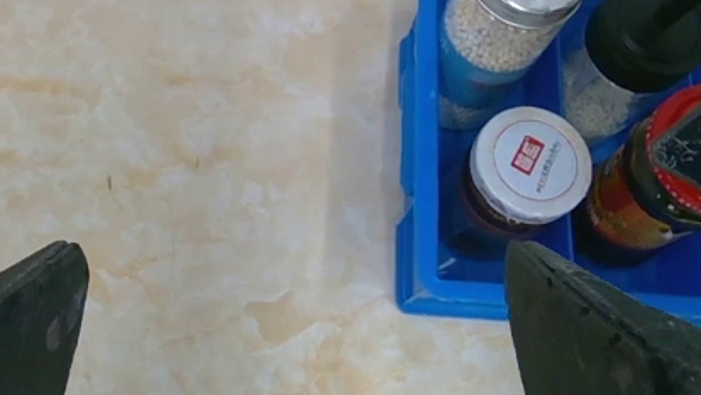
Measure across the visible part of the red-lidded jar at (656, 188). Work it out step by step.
True size ≈ 6.1 cm
Edge pixels: (631, 130), (677, 237)
Size in the image = √((677 - 631)² + (237 - 130)²) = 116 px
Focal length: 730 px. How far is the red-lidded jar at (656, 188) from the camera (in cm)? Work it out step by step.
Distance from the camera = focal length × true size / size in the image = 730 × 6.1 / 116 = 38.4 cm
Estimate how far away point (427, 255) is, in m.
0.373
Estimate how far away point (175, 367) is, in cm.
42.7
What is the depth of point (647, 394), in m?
0.090
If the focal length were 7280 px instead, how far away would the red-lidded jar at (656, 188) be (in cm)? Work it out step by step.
Distance from the camera = focal length × true size / size in the image = 7280 × 6.1 / 116 = 382.8 cm
